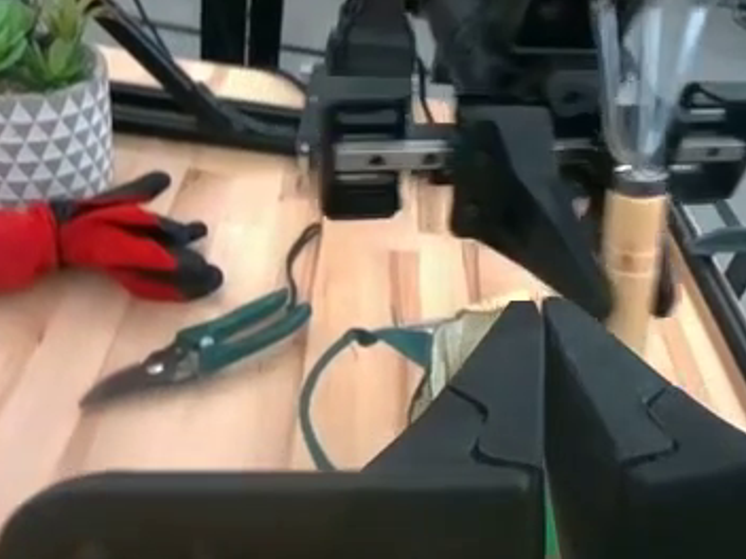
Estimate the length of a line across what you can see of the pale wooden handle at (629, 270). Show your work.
True span: about 1.7 cm
Endpoints: (604, 268), (656, 274)
Span in pixels = sqrt((656 - 604)^2 + (274 - 268)^2) = 52 px
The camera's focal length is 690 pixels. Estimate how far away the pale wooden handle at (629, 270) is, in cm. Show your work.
Distance = focal length * true span / span in pixels = 690 * 1.7 / 52 = 22.6 cm
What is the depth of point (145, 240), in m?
0.513
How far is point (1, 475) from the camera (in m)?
0.407
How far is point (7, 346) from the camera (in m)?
0.477
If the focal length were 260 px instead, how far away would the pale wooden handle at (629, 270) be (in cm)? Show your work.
Distance = focal length * true span / span in pixels = 260 * 1.7 / 52 = 8.5 cm
